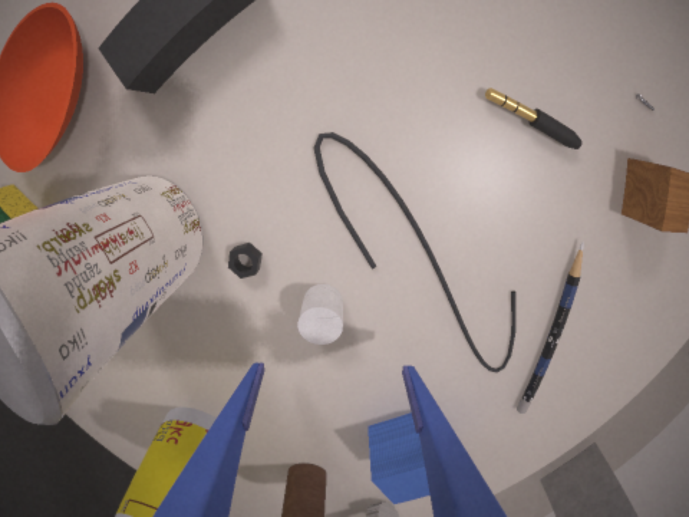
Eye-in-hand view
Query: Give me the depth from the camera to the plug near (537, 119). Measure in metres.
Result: Around 0.128 metres.
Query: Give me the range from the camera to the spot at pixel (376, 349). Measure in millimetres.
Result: Around 187 millimetres.
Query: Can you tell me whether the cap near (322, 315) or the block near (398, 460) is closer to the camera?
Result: The closer one is the cap.
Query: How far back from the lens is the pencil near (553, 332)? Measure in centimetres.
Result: It's 17.8 centimetres away.
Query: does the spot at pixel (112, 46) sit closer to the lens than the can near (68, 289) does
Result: no
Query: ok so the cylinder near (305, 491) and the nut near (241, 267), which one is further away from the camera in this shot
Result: The cylinder, I'd say.
